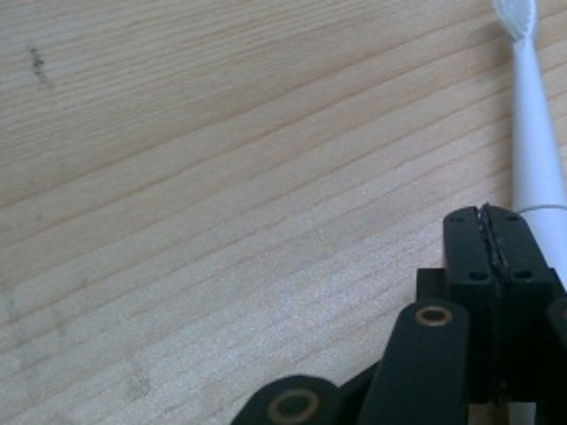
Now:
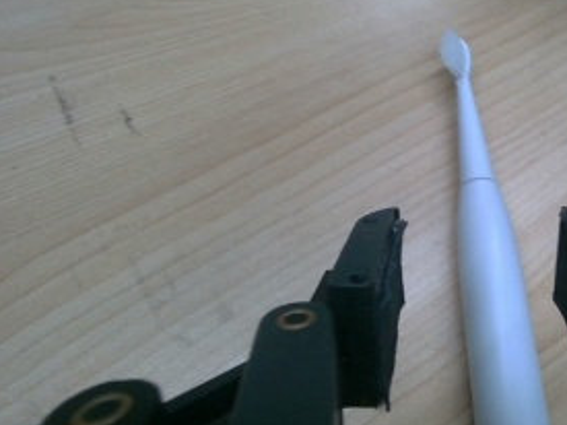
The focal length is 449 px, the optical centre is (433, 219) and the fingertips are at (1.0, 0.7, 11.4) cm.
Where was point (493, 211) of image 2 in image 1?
out of view
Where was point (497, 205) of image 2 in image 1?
out of view
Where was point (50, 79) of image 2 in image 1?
out of view
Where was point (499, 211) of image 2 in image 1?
out of view
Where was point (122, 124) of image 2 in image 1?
[28, 69]
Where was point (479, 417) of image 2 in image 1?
out of view
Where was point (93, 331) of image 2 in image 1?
out of view
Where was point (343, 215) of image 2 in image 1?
[338, 238]
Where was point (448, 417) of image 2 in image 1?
out of view
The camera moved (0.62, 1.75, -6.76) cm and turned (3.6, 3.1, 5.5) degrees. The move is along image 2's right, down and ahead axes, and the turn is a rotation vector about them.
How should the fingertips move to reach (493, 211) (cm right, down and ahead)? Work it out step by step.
Same point in image 1: out of view, so can't triangulate
Depth: about 18.0 cm
Right of the camera = (x - centre x) * depth / focal length = (493 - 433) * 18.0 / 449 = 2.4 cm
Down from the camera = (y - centre y) * depth / focal length = (211 - 219) * 18.0 / 449 = -0.3 cm
From the fingertips = (right, down, depth) - fingertips = (2.4, -0.3, 18.0) - (1.0, 0.7, 11.4) = (1.4, -1.0, 6.6) cm
Between the fingers? no
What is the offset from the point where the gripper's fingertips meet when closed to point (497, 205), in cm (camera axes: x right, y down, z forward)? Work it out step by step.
Same point in image 1: out of view, so can't triangulate
Depth: about 18.3 cm
Right of the camera = (x - centre x) * depth / focal length = (497 - 433) * 18.3 / 449 = 2.6 cm
Down from the camera = (y - centre y) * depth / focal length = (205 - 219) * 18.3 / 449 = -0.6 cm
From the fingertips = (right, down, depth) - fingertips = (2.6, -0.6, 18.3) - (1.0, 0.7, 11.4) = (1.6, -1.3, 6.9) cm
Between the fingers? no
